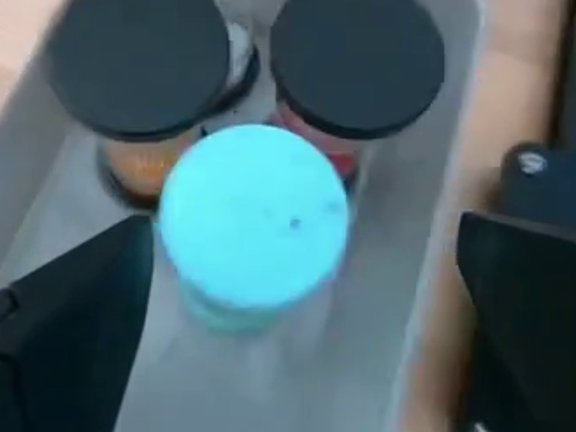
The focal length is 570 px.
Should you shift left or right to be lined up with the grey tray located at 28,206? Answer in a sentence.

With respect to the fingers, the grey tray is located on the left.

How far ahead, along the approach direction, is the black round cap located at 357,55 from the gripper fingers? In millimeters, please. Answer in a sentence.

Measured along the approach axis, the fingertips are short of the black round cap located at 357,55 by 54 millimetres.

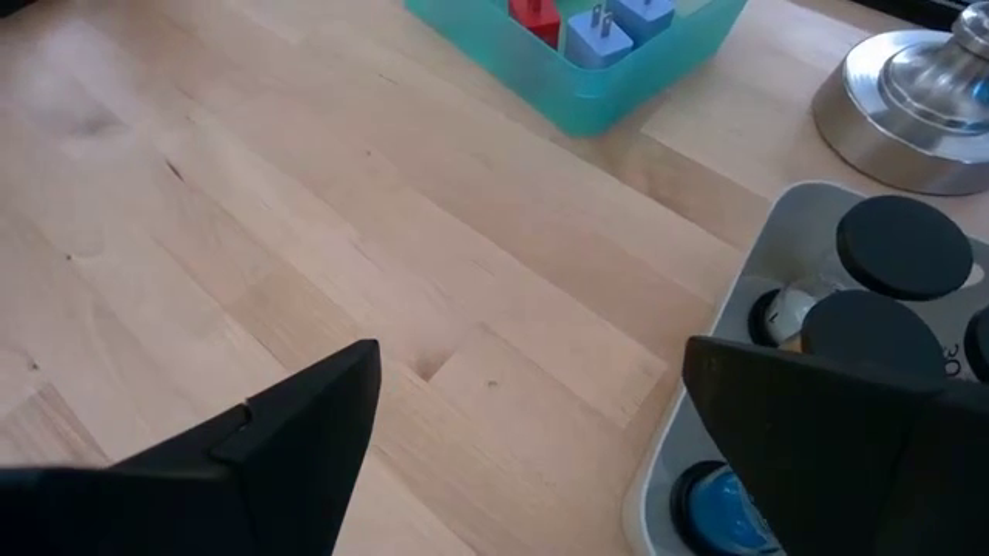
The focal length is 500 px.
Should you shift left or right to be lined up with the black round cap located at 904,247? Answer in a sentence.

With respect to the fingers, the black round cap located at 904,247 is located on the right.

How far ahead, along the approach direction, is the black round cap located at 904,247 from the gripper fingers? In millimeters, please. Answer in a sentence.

Measured along the approach axis, the fingertips are short of the black round cap located at 904,247 by 95 millimetres.

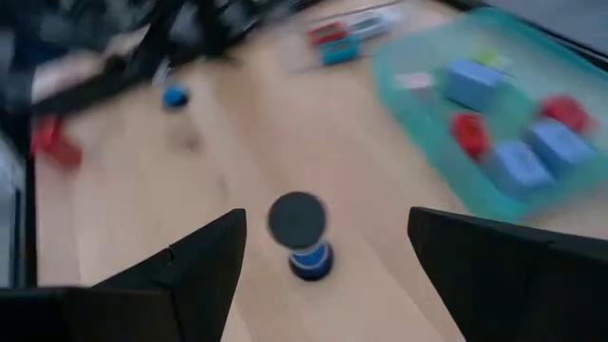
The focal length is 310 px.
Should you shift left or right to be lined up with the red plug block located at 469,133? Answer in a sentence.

With respect to the fingers, the red plug block located at 469,133 is located on the right.

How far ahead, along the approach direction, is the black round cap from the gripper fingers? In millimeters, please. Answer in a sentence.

Measured along the approach axis, the fingertips are short of the black round cap by 116 millimetres.

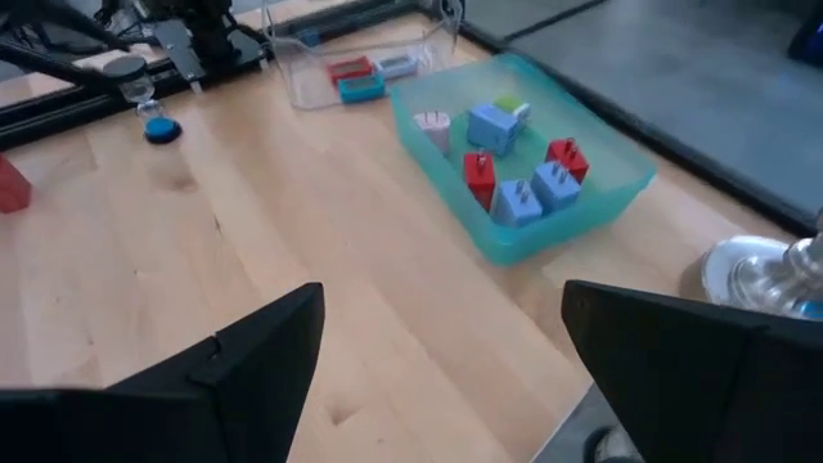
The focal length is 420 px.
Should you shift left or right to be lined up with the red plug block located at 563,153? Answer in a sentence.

With respect to the fingers, the red plug block located at 563,153 is located on the right.

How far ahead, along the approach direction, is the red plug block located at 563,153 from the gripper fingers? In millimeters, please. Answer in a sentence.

Measured along the approach axis, the fingertips are short of the red plug block located at 563,153 by 335 millimetres.

